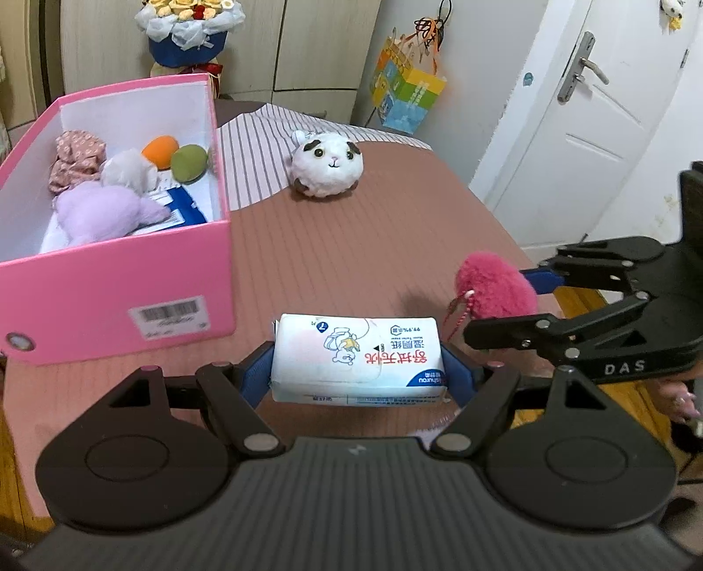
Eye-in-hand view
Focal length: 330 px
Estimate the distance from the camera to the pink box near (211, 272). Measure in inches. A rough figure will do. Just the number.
7
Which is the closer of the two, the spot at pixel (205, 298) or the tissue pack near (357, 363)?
tissue pack near (357, 363)
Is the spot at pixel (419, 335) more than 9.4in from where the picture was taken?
no
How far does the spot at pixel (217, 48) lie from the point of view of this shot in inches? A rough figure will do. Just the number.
24
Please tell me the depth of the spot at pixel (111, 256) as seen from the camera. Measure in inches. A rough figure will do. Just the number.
5
